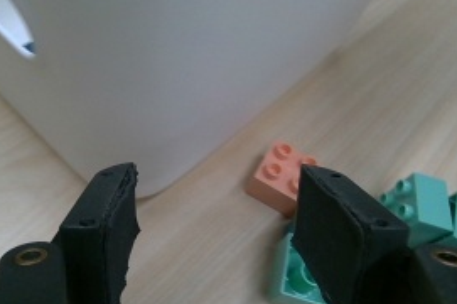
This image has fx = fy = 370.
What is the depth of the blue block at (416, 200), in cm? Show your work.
Real size ≈ 3.4 cm
Endpoints: (406, 179), (436, 238)
Apparent size = √((436 − 406)² + (238 − 179)²) = 66 px
Distance from the camera = focal length × real size / apparent size = 370 × 3.4 / 66 = 19.1 cm
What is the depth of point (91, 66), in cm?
11.1
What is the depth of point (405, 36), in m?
0.324
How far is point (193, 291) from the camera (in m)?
0.185
